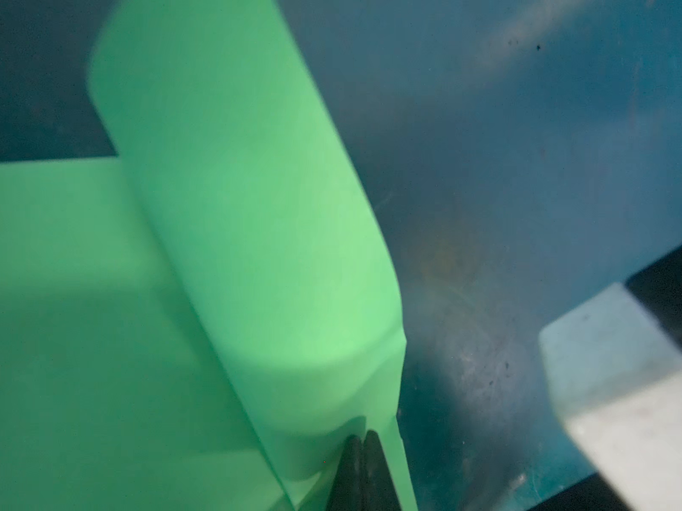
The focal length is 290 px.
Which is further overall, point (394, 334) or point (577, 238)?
point (577, 238)

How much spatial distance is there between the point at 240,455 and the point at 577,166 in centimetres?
21.6

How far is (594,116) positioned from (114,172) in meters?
0.247

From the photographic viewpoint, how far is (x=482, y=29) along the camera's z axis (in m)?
0.129

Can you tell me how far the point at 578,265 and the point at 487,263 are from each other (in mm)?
84

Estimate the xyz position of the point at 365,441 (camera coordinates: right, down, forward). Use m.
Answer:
(0.008, 0.052, 0.082)

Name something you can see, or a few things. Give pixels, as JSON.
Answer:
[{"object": "paper plane", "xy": [245, 265]}]

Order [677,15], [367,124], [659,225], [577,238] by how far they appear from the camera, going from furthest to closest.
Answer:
[677,15]
[659,225]
[577,238]
[367,124]

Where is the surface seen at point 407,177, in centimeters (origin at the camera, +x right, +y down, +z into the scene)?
(2.5, -2.7, 10.7)

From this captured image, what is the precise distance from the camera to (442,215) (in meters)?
0.115

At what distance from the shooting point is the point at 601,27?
0.181m

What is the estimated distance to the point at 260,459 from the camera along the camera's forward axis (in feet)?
0.263

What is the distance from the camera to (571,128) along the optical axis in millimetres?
161

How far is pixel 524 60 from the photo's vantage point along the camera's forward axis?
0.466 ft

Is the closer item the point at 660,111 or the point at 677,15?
the point at 660,111

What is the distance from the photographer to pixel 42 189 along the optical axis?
0.066 metres

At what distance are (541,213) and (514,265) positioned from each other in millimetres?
35

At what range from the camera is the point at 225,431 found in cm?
7.7
